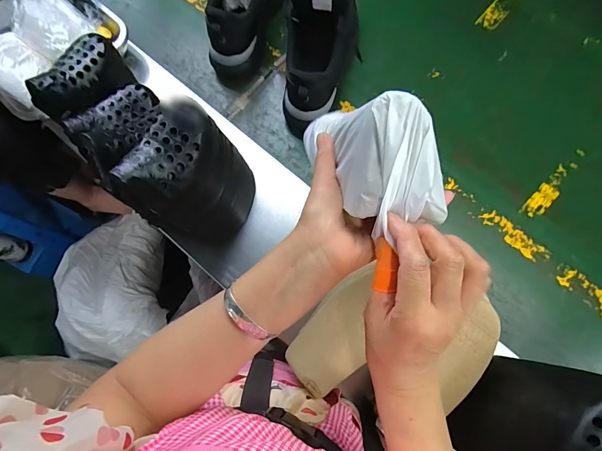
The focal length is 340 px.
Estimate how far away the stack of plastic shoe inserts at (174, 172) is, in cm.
50.8
